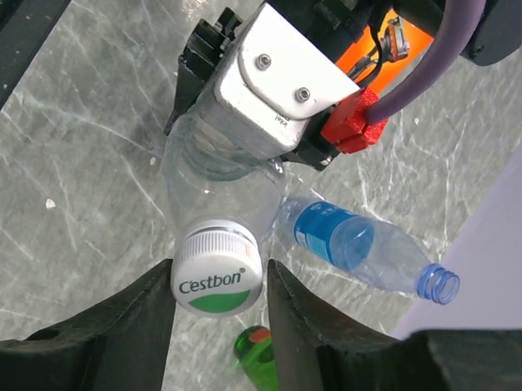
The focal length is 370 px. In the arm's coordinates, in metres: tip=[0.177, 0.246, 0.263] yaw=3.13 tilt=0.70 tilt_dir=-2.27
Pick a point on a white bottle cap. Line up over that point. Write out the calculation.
White bottle cap: pixel (217, 267)
Going straight down, the gripper lands at: (220, 268)
Offset right in the picture ≈ -0.008 m
Offset up in the picture ≈ 0.009 m
Picture right, in the arm's axes = (cos(yaw), sin(yaw)) = (cos(3.13), sin(3.13)) = (-1.000, 0.012)
Picture up, in the arm's axes = (-sin(yaw), cos(yaw)) = (-0.012, -1.000)
Move = offset right × picture right + offset up × picture up = -0.008 × (-1.000, 0.012) + 0.009 × (-0.012, -1.000) = (0.008, -0.009) m
New position = tip + move = (0.177, 0.246) + (0.008, -0.009) = (0.185, 0.237) m
Distance to move = √(0.008² + (-0.009)²) = 0.012 m
Lined up already (within 0.02 m)? 0.012 < 0.02, so yes
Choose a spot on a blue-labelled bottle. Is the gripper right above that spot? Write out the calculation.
Blue-labelled bottle: pixel (371, 248)
Going straight down, the gripper lands at: (220, 268)
Offset right in the picture ≈ 0.208 m
Offset up in the picture ≈ -0.078 m (measured parallel to the ground, though from here the point appears above the landing spot)
Picture right, in the arm's axes = (cos(yaw), sin(yaw)) = (cos(3.13), sin(3.13)) = (-1.000, 0.012)
Picture up, in the arm's axes = (-sin(yaw), cos(yaw)) = (-0.012, -1.000)
Move = offset right × picture right + offset up × picture up = 0.208 × (-1.000, 0.012) + (-0.078) × (-0.012, -1.000) = (-0.207, 0.080) m
New position = tip + move = (0.177, 0.246) + (-0.207, 0.080) = (-0.030, 0.326) m
Distance to move = √((-0.207)² + 0.080²) = 0.222 m
Lined up (within 0.02 m)? 0.222 ≥ 0.02, so no
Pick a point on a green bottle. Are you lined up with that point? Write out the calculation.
Green bottle: pixel (254, 353)
Going straight down, the gripper lands at: (220, 268)
Offset right in the picture ≈ 0.145 m
Offset up in the picture ≈ -0.256 m
Picture right, in the arm's axes = (cos(yaw), sin(yaw)) = (cos(3.13), sin(3.13)) = (-1.000, 0.012)
Picture up, in the arm's axes = (-sin(yaw), cos(yaw)) = (-0.012, -1.000)
Move = offset right × picture right + offset up × picture up = 0.145 × (-1.000, 0.012) + (-0.256) × (-0.012, -1.000) = (-0.142, 0.258) m
New position = tip + move = (0.177, 0.246) + (-0.142, 0.258) = (0.035, 0.504) m
Distance to move = √((-0.142)² + 0.258²) = 0.294 m
Lined up (within 0.02 m)? 0.294 ≥ 0.02, so no
